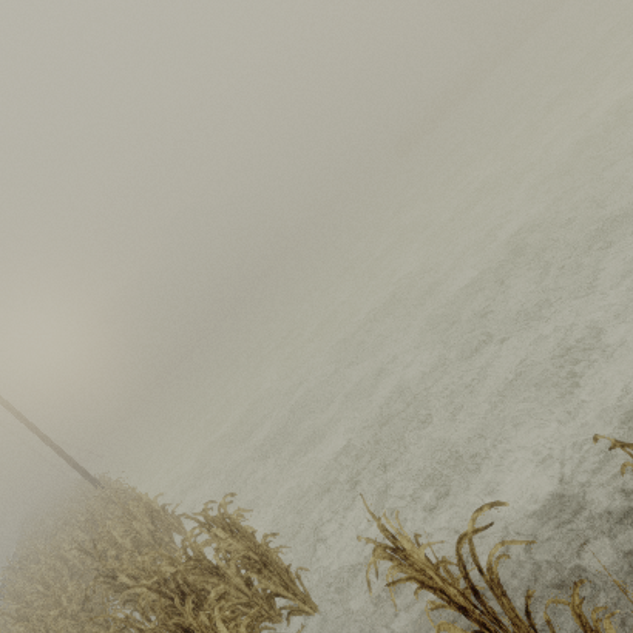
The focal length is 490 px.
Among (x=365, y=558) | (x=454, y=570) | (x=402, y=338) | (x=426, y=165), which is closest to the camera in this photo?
(x=454, y=570)

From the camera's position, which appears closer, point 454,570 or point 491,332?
point 454,570

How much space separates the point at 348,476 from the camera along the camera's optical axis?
845cm

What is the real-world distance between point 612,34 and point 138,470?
109ft

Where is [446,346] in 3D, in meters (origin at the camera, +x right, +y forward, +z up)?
(2.59, 9.65, -0.64)

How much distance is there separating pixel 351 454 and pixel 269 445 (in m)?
4.61

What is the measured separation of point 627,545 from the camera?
12.4 ft

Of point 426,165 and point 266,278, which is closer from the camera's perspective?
point 426,165

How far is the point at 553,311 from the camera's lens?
7701 millimetres

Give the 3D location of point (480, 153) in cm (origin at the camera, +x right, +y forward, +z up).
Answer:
(802, 2487, 770)

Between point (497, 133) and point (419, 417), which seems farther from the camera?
point (497, 133)

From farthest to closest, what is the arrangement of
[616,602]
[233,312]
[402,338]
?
[233,312]
[402,338]
[616,602]

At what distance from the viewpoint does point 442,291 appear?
41.0 feet

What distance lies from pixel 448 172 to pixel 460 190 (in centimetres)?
758

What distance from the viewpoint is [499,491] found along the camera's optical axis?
5.38 meters

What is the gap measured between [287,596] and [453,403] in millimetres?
3833

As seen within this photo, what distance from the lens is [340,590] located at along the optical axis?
239 inches

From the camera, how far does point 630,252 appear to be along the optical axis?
24.3 ft

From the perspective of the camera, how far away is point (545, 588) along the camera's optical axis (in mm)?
3970
